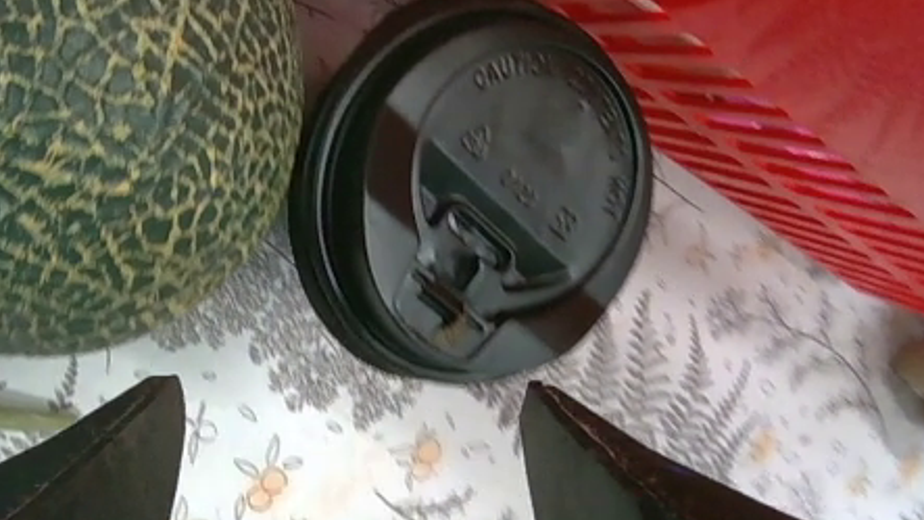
Query: In this wrist-cam shot, is the lid at column 474, row 172 on the left or the right side of the fingers?
Result: right
Query: How far must the jaws travel forward to reach the level of the lid at column 474, row 172?
Result: around 5.3 centimeters
